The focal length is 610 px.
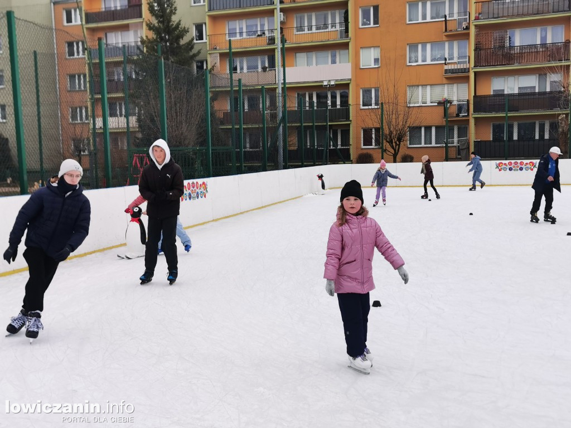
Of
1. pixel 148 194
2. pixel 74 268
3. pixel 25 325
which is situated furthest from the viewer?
pixel 74 268

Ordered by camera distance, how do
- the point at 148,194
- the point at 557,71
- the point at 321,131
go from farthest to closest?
the point at 557,71 → the point at 321,131 → the point at 148,194

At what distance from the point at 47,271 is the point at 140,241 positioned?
4.27m

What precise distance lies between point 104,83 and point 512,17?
29.4 m

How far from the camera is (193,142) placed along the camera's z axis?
15.2 meters

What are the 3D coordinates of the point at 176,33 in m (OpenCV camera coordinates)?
(-7.20, -11.94, 40.16)

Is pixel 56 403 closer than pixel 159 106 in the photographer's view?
Yes

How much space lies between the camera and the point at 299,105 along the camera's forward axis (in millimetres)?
25703

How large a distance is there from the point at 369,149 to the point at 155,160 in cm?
3012

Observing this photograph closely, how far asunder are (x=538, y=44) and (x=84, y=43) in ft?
99.3

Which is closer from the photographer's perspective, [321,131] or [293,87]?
[321,131]

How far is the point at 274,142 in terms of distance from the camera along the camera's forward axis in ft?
70.4

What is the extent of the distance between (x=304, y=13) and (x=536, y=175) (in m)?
29.8

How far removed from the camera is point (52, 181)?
16.4 feet

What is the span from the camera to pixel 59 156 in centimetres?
1267

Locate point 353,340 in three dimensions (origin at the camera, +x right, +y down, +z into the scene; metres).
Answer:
(0.46, 0.85, 4.11)

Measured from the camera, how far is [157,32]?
131ft

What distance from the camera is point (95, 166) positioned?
11289 mm

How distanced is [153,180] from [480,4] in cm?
3283

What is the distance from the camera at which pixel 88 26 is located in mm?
41250

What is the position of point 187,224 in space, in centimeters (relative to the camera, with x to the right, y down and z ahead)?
(-208, 22, 1288)

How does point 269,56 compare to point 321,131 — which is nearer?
point 321,131

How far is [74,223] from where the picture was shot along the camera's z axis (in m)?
5.02
